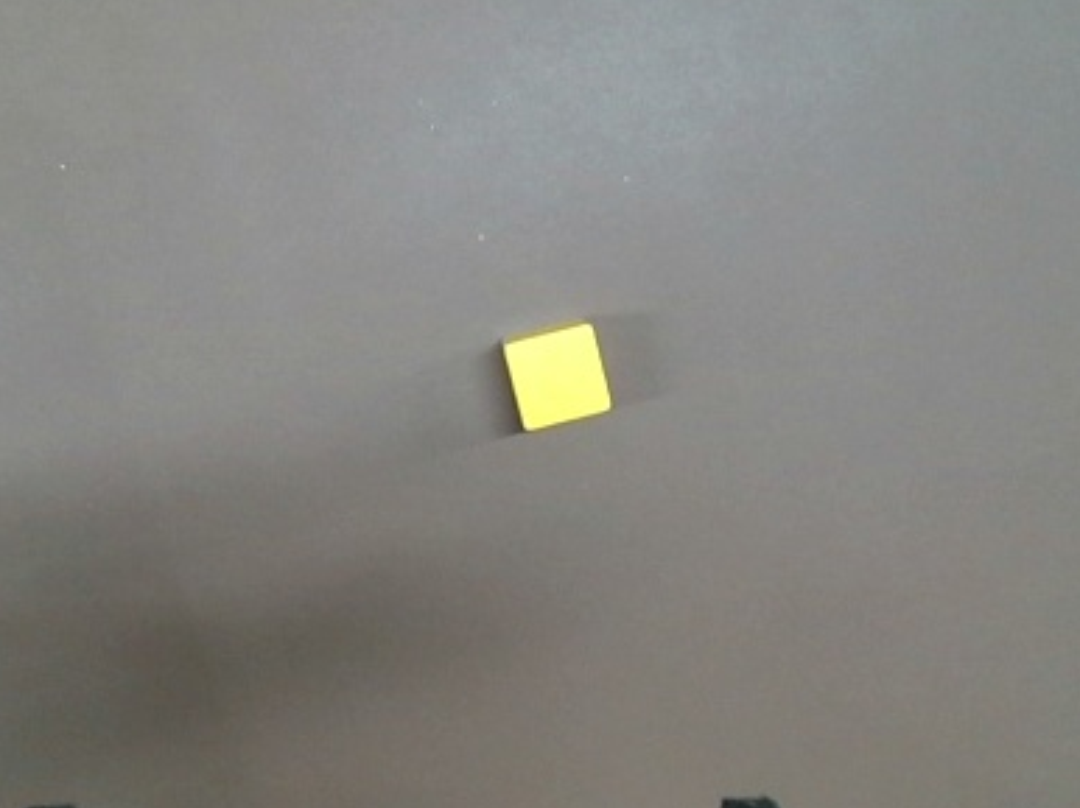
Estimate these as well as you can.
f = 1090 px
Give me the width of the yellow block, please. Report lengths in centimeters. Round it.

around 5 cm

